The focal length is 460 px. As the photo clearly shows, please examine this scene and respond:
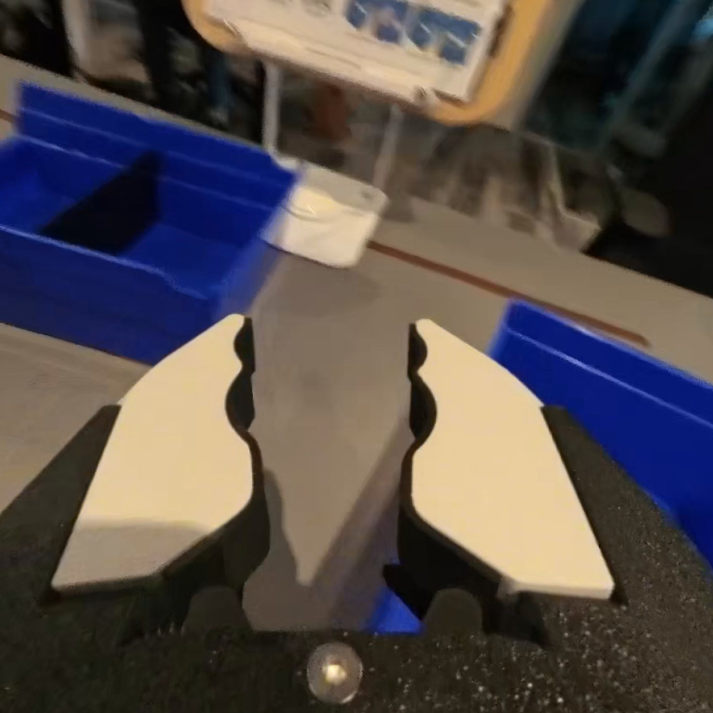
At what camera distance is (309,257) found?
0.49m

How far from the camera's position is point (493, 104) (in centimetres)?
44.3

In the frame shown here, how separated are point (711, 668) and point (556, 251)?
2.200 ft

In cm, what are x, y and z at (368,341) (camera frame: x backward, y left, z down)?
(-42.5, -1.0, -1.3)

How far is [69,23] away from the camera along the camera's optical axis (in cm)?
207.5

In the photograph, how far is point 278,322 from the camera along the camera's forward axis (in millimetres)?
413

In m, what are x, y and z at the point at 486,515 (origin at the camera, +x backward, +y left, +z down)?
(-0.070, -0.020, 0.024)

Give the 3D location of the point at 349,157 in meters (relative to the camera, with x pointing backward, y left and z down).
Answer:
(-2.475, 0.044, -1.073)

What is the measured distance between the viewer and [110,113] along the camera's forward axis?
42.0 centimetres

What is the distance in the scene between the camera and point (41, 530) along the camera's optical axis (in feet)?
0.21

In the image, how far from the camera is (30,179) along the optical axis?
44.7 centimetres

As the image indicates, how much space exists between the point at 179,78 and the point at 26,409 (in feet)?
8.46

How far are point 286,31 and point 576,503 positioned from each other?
0.52 m

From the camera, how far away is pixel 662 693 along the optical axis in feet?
0.17

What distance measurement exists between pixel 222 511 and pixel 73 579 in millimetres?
21

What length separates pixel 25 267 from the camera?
0.29 metres
